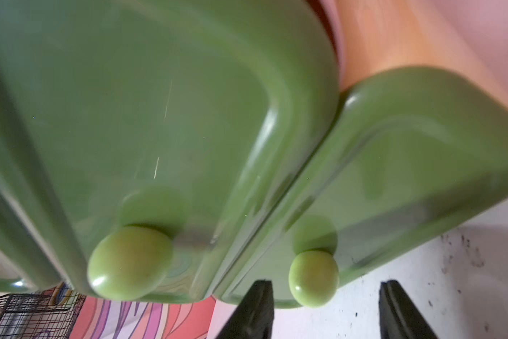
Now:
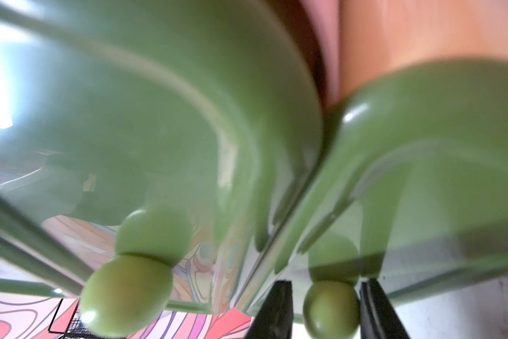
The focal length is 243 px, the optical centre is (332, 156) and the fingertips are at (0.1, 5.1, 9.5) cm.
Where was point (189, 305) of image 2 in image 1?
[166, 295]
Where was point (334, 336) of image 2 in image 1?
[320, 294]
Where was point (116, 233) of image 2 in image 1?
[122, 205]
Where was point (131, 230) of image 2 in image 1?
[138, 202]
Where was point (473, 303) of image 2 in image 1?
[423, 255]
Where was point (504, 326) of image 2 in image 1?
[444, 266]
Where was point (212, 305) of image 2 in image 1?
[191, 291]
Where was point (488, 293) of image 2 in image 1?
[433, 245]
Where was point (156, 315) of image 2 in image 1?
[158, 279]
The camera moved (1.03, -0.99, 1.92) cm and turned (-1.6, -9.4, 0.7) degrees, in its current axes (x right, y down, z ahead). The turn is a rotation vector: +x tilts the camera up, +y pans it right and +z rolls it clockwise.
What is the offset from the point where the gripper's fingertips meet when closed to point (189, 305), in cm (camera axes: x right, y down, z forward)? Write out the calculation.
Same point in image 1: (166, 295)
Lens distortion: small
Corrected for the turn = (166, 295) rotated by (1.6, 9.4, -0.7) degrees = (222, 276)
Parallax in x = 222 - 189 = 33 px
Pixels from centre = 222 - 332 = -110 px
Depth = (focal length * move right - pixels from centre * move ahead) / parallax = (243 * 1.03 - (-110) * 1.92) / 33 = (250.29 - (-211.2)) / 33 = 461.49 / 33 = 14.0 cm
Right of the camera ~ -8.2 cm
Down from the camera ~ 8.0 cm
Offset = (right, down, depth) - fingertips = (-8.2, 8.0, 14.0) - (0.1, 5.1, 9.5) = (-8.3, 2.9, 4.5) cm
If I closed now, would that point be between the fingertips? no
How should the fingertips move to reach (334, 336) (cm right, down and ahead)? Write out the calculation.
Same point in image 1: (320, 294)
Lens distortion: small
Corrected for the turn = (320, 294) rotated by (1.6, 9.4, -0.7) degrees = (362, 286)
Parallax in y = 286 - 336 = -50 px
Pixels from centre = 286 - 156 = 130 px
Depth = (focal length * move down - pixels from centre * move ahead) / parallax = (243 * (-0.99) - 130 * 1.92) / (-50) = (-240.57 - 249.6) / (-50) = -490.17 / (-50) = 9.8 cm
Right of the camera ~ 0.1 cm
Down from the camera ~ 6.8 cm
Offset = (right, down, depth) - fingertips = (0.1, 6.8, 9.8) - (0.1, 5.1, 9.5) = (0.0, 1.7, 0.3) cm
If I closed now, would that point be between the fingertips? maybe
